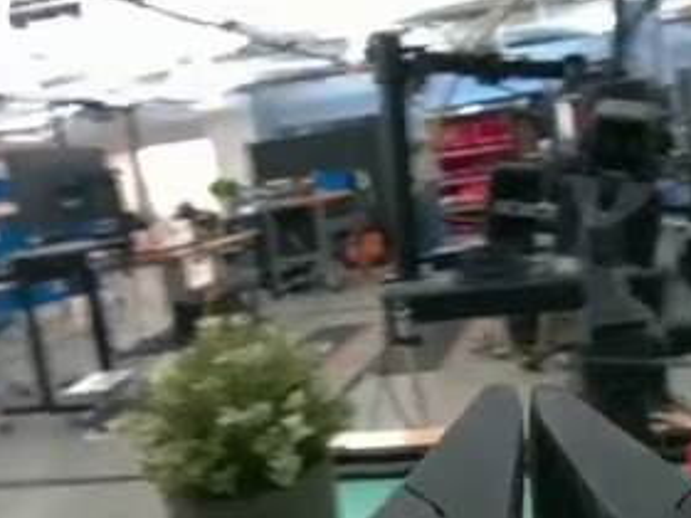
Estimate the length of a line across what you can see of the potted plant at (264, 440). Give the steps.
Real size: about 15.9 cm
Edges: (159, 487), (349, 404)
Size in pixels = sqrt((349 - 159)^2 + (487 - 404)^2) = 207 px
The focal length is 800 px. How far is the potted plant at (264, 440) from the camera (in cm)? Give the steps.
Depth = focal length * real size / size in pixels = 800 * 15.9 / 207 = 61.4 cm
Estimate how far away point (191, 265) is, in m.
5.08
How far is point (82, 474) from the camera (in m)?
3.54
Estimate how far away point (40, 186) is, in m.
4.14
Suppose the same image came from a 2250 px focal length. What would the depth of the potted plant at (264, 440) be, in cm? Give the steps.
Depth = focal length * real size / size in pixels = 2250 * 15.9 / 207 = 172.8 cm
